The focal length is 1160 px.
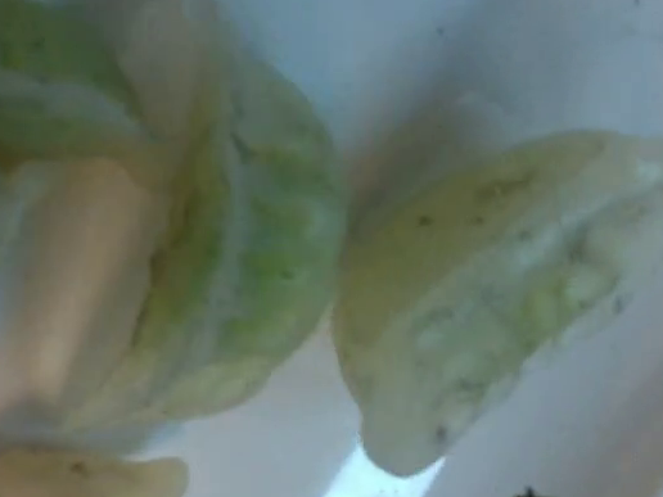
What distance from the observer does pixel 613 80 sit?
17.2 cm

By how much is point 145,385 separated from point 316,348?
0.091 ft

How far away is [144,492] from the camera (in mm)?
147

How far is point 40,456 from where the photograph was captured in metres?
0.146

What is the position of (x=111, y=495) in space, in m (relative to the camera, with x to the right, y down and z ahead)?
(-0.028, 0.031, 0.144)

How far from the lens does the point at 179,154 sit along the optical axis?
0.145 meters

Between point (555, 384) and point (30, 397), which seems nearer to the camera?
point (30, 397)

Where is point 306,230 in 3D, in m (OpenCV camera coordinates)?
(-0.003, -0.002, 0.140)

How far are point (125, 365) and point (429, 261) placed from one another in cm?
4.2

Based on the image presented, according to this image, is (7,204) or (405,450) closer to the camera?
(7,204)

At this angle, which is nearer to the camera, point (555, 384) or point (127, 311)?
point (127, 311)

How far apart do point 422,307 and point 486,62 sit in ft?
0.123

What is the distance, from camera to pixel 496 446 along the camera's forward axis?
182 mm

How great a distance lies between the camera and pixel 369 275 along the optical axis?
15.5cm

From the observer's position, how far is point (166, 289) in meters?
0.145

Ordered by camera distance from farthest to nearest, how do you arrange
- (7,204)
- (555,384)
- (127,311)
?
(555,384)
(127,311)
(7,204)

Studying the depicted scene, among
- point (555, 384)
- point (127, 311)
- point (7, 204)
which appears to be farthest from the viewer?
point (555, 384)

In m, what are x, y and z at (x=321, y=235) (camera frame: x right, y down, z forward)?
(-0.001, -0.002, 0.140)

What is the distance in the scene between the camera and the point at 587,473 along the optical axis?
0.612 feet

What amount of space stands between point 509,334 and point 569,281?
1.1cm

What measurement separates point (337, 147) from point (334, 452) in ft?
0.151

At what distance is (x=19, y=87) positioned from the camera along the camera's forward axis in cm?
12.9
